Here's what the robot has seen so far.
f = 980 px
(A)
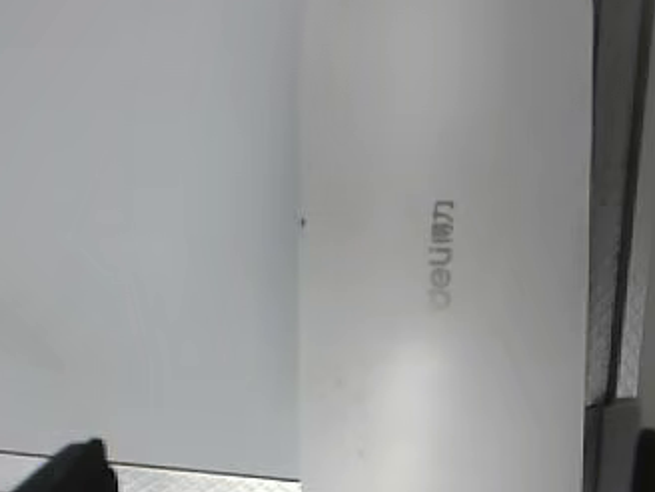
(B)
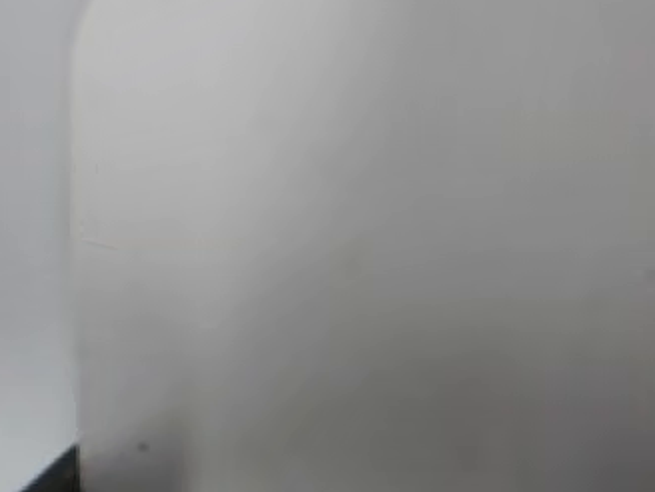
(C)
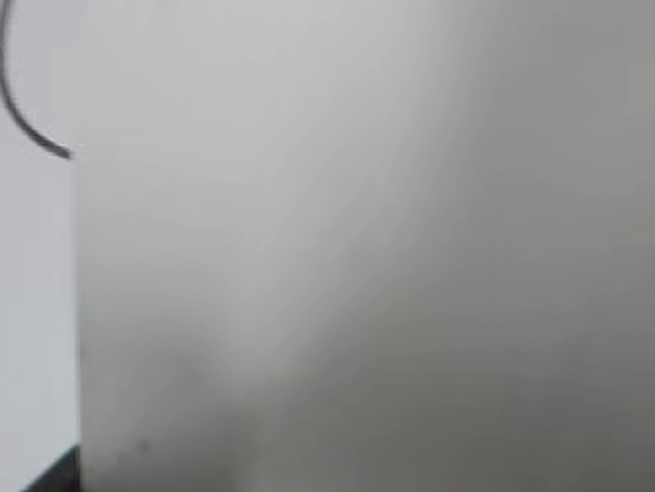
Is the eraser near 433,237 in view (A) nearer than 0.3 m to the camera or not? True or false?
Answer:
True
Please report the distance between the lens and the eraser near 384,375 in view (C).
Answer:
0.094 m from the camera.
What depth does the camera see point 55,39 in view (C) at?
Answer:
Its depth is about 0.270 m.
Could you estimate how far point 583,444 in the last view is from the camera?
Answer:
About 0.093 m from the camera.
